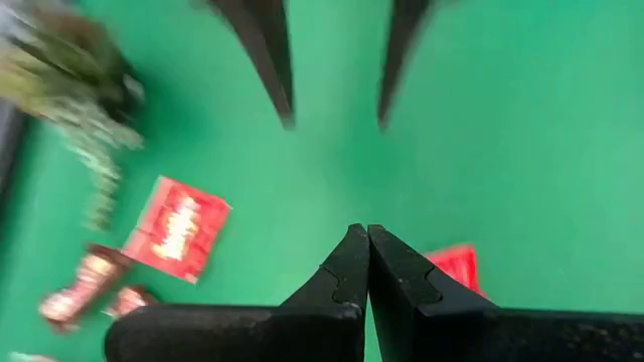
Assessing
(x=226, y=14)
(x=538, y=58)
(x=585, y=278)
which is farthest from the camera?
(x=538, y=58)

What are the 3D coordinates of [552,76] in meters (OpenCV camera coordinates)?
(0.220, -0.104, 0.310)

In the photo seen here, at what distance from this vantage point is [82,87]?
0.279 m

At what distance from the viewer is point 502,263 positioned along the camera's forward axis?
0.285 metres

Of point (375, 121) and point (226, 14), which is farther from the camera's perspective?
point (375, 121)

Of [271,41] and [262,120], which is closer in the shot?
[271,41]

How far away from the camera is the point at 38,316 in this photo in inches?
12.71

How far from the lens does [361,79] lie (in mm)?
331

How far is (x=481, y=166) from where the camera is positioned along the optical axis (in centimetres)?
30.3

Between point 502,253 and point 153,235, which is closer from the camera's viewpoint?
point 502,253

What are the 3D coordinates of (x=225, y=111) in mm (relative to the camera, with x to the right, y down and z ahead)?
(-104, -77, 342)

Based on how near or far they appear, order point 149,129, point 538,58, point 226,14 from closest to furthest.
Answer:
point 226,14, point 538,58, point 149,129

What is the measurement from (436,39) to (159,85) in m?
0.300

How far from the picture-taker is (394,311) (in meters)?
0.067

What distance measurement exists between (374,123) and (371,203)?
0.080 metres

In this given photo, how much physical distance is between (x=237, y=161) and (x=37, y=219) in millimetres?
226

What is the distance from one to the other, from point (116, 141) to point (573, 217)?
0.430 metres

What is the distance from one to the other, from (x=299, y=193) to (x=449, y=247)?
0.483 feet

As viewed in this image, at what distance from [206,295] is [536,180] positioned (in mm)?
325

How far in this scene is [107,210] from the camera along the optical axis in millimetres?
329

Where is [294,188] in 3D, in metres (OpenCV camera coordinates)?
(-0.030, 0.004, 0.319)

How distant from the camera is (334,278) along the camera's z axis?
0.068 metres

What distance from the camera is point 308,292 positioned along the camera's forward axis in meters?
0.063
